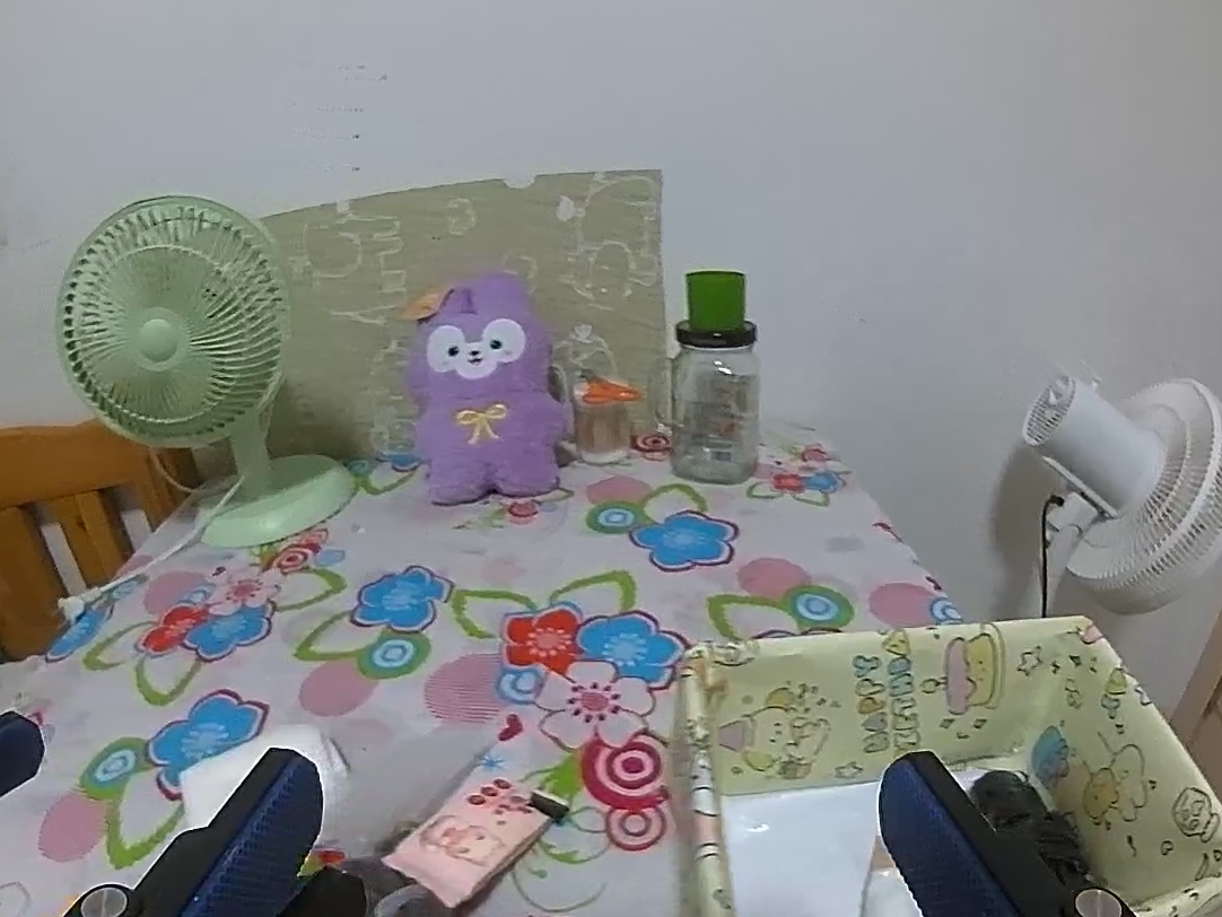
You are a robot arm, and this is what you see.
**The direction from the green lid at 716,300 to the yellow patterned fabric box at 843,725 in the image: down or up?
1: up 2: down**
2

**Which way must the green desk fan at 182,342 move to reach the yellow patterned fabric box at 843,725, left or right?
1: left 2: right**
2

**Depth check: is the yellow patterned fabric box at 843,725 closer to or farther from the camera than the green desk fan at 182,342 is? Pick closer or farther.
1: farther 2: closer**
2

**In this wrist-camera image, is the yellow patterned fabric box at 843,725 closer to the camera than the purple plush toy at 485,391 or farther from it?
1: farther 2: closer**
2

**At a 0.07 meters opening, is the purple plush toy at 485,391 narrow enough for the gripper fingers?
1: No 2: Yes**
1

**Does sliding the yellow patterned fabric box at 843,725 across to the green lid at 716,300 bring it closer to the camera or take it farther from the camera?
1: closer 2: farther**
2

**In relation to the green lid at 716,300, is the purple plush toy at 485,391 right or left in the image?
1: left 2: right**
1

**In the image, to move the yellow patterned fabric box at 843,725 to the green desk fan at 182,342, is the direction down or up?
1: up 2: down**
1

